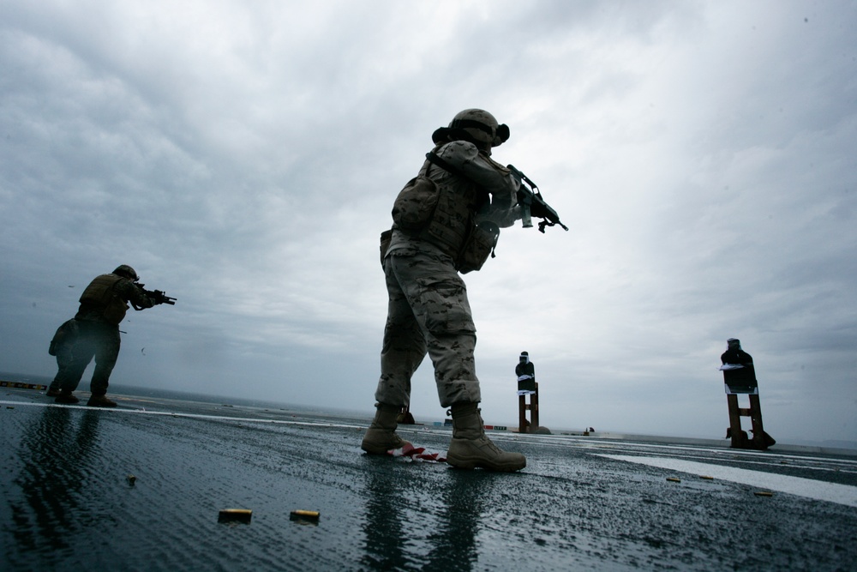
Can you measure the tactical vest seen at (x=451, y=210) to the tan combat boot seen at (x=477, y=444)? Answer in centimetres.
106.7 centimetres
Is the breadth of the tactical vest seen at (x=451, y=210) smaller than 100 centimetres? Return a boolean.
true
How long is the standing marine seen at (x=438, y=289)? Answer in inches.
64.6 inches
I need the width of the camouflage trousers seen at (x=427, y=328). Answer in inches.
15.9 inches
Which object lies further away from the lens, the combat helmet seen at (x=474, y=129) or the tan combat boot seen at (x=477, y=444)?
the combat helmet
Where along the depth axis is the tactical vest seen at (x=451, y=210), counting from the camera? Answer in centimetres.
257.4 centimetres
